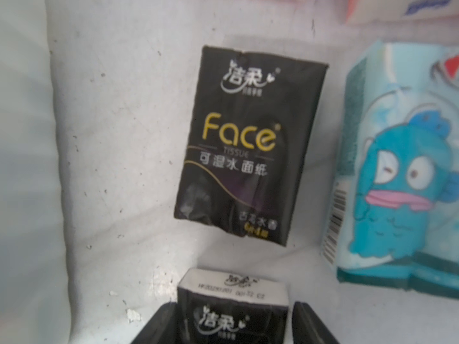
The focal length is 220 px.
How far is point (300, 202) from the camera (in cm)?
10.0
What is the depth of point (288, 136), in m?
0.076
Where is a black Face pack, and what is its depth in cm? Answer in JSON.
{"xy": [232, 332], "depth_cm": 8.4}
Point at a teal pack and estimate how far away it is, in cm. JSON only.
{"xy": [428, 173], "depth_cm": 6.4}
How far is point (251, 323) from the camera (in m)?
0.083
